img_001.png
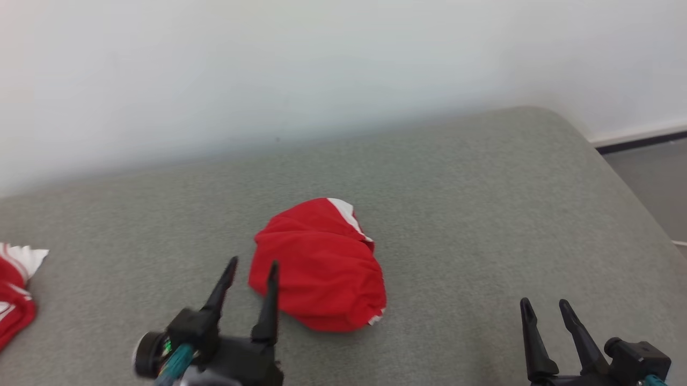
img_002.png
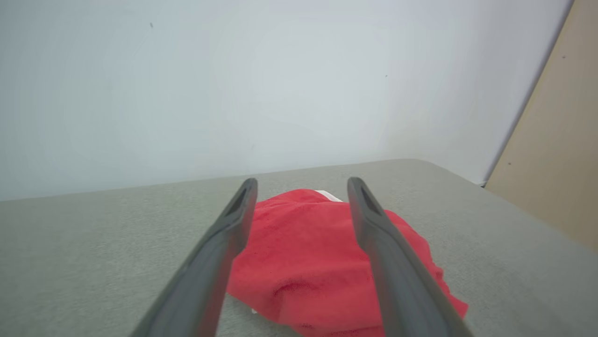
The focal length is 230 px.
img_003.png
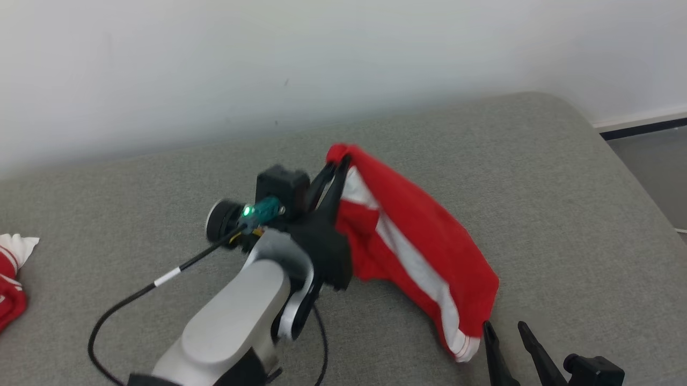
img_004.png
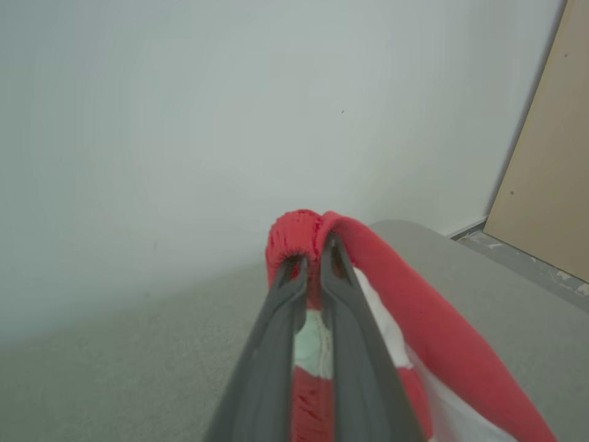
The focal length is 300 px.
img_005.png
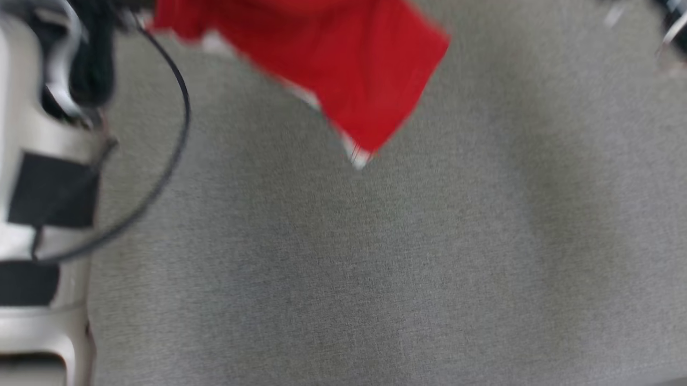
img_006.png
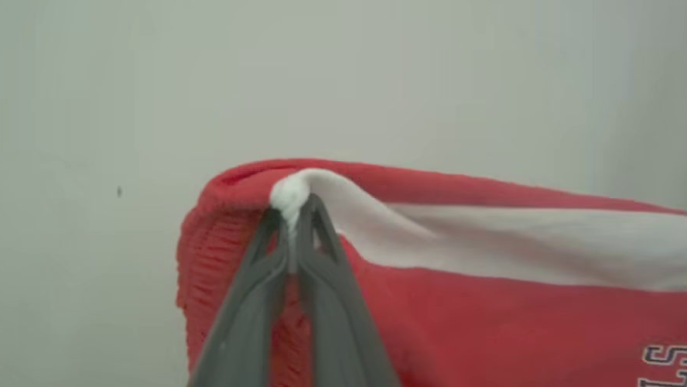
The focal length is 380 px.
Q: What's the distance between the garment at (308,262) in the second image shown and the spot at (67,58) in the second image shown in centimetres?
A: 54.9cm
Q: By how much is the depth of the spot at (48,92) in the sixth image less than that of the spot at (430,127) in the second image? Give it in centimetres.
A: 56.3cm
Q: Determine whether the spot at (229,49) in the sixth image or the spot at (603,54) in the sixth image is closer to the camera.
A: the spot at (229,49) in the sixth image
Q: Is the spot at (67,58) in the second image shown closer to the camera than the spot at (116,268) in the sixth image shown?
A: no
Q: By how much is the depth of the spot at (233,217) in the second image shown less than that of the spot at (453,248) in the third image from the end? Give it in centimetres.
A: 49.2cm
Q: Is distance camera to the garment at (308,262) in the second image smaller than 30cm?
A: yes
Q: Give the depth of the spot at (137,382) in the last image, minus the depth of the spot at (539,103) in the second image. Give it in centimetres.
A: -60.3cm
